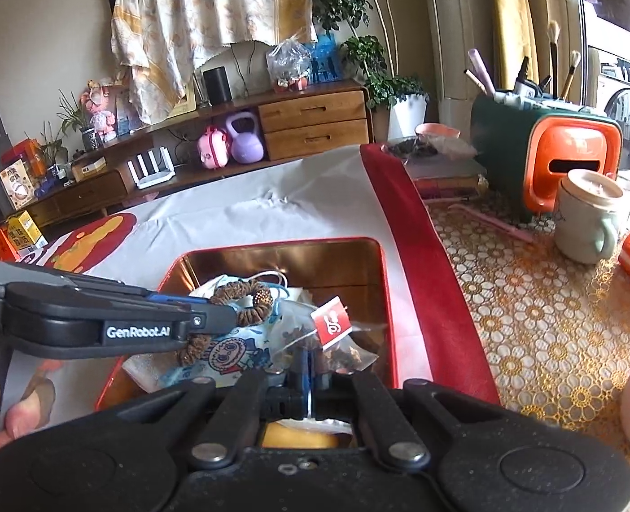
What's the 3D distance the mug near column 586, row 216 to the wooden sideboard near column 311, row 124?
141.3cm

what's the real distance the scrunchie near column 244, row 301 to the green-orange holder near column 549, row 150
35.1cm

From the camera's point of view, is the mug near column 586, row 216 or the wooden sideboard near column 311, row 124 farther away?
the wooden sideboard

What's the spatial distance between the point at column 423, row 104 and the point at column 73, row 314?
173.2cm

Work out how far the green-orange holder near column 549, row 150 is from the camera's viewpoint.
29.2cm

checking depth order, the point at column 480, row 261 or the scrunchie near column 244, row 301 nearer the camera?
the scrunchie near column 244, row 301

